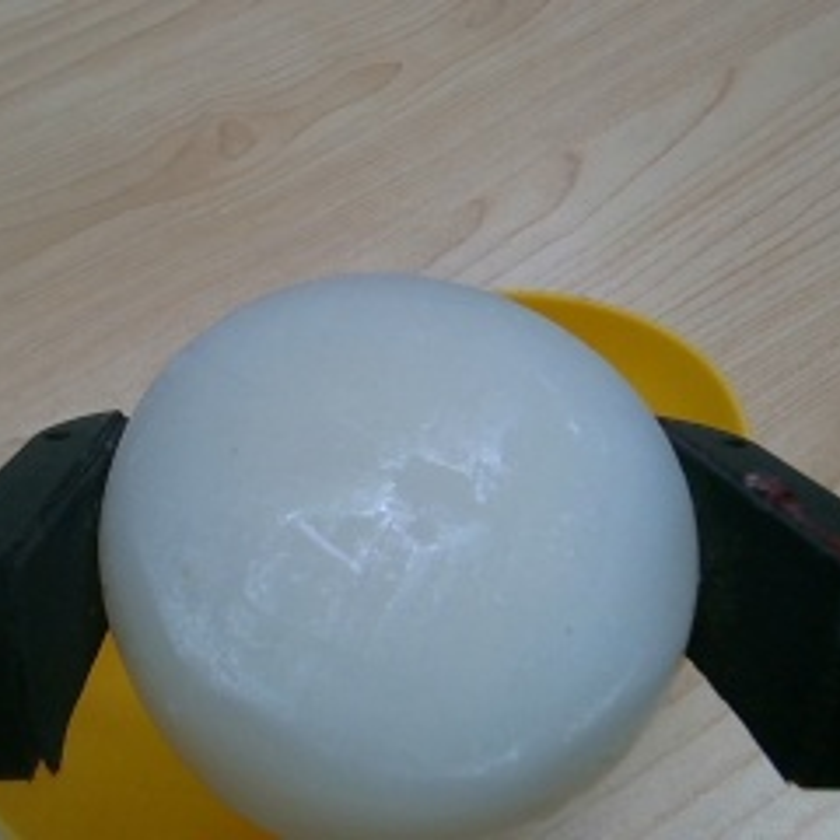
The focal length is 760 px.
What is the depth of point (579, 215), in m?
0.209
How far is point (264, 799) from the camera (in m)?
0.068
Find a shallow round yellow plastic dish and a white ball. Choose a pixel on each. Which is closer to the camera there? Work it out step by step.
Shallow round yellow plastic dish: at (124, 792), depth ~ 10.8 cm
White ball: at (397, 516), depth ~ 7.3 cm
Comparison: 7.3 < 10.8
Closer to the camera: white ball
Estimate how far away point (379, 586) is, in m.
0.070
